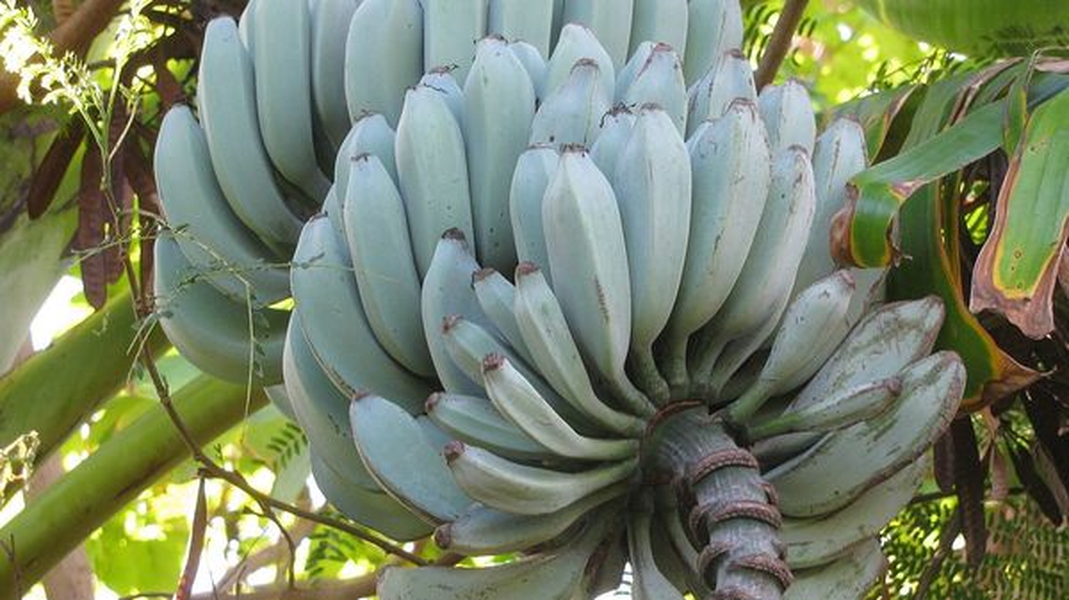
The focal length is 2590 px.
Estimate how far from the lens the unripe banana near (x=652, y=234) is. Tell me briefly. Maybe 1.32m.
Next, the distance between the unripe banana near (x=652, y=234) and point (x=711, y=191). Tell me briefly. Roughly 0.05m in a straight line.
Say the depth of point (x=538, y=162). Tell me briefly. About 1.36m from the camera.
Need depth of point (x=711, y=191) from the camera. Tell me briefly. Looks like 1.35m.
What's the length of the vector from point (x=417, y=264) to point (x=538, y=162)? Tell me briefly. Somewhere around 0.10m.
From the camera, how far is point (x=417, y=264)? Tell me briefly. The camera is 1.42m from point (x=417, y=264).
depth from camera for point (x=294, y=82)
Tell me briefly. Approximately 1.54m.
